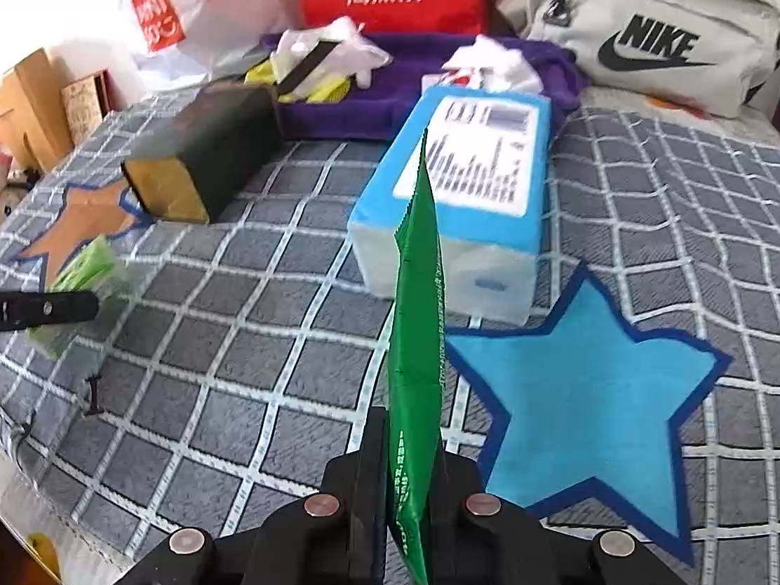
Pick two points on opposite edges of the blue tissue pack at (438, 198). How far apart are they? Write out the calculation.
Actual span ≈ 8.7 cm
Endpoints: (364, 189), (542, 211)
Span in pixels = √((542 − 364)² + (211 − 189)²) = 179 px
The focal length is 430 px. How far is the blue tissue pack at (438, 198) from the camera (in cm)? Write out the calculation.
Depth = focal length × actual span ÷ span in pixels = 430 × 8.7 ÷ 179 = 20.9 cm
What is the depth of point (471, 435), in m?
0.184
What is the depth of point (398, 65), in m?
0.437
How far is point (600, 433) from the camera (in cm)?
17.3
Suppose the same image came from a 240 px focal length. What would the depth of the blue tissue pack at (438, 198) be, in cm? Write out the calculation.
Depth = focal length × actual span ÷ span in pixels = 240 × 8.7 ÷ 179 = 11.7 cm
